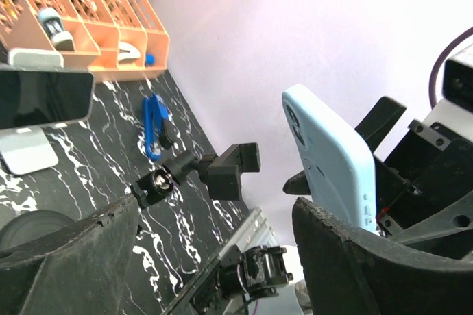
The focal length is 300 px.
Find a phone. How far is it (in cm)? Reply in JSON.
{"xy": [23, 97], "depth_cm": 33.6}
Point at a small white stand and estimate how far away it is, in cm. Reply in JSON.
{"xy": [23, 145], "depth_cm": 40.0}
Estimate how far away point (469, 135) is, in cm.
22.1
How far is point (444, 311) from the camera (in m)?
0.053
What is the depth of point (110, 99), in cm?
57.7
